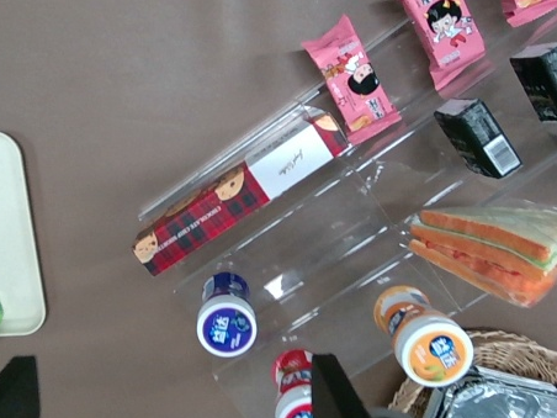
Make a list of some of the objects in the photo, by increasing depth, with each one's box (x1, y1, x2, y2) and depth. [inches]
small black box: [434, 99, 521, 179], 16.3 in
red plaid cookie box: [133, 113, 349, 275], 18.7 in
pink snack packet: [302, 15, 400, 144], 19.0 in

